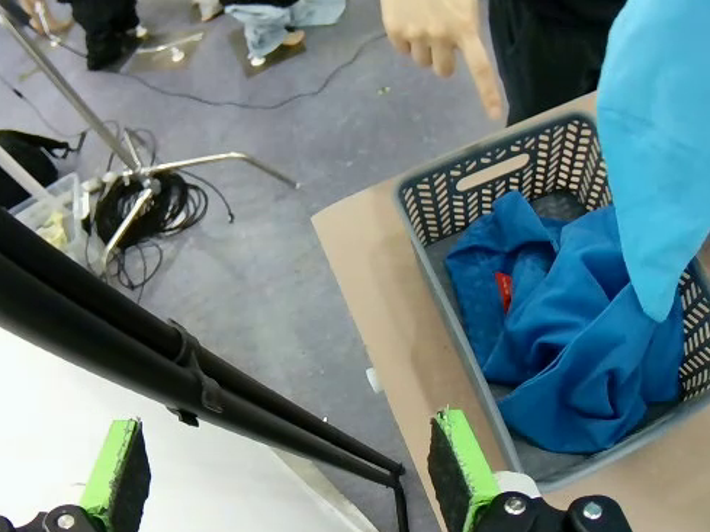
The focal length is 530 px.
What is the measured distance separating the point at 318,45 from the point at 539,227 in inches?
72.45

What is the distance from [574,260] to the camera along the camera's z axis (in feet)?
1.372

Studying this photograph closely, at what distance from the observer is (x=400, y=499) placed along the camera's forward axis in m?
1.243

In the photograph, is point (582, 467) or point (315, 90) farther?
point (315, 90)

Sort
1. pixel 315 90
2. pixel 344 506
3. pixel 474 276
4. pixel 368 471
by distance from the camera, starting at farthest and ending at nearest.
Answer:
pixel 315 90 > pixel 344 506 > pixel 368 471 > pixel 474 276

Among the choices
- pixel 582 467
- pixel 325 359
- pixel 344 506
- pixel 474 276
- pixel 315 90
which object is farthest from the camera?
pixel 315 90

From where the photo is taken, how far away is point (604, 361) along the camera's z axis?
0.389 metres

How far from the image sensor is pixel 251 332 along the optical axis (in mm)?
1573

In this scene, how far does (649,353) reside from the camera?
1.404 ft

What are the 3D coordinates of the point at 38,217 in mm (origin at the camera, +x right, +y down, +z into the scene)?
(-1271, -207, 1857)

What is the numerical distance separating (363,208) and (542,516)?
21.73 inches

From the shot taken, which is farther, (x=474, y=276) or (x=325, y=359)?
(x=325, y=359)

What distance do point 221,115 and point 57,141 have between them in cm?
76.9

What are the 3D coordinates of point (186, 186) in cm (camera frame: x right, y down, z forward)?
(-60.8, -29.2, 183.5)

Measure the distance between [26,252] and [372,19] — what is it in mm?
2177

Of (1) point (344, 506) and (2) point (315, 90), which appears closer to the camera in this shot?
(1) point (344, 506)

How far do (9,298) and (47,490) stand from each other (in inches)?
17.64

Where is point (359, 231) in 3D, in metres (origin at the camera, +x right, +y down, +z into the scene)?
(0.006, -0.040, 0.619)

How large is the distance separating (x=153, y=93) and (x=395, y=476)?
190.9 cm

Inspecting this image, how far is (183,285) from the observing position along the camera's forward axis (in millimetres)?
1697

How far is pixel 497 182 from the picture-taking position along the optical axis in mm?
535

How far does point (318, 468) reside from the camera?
4.426 ft

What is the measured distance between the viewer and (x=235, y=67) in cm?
212.4
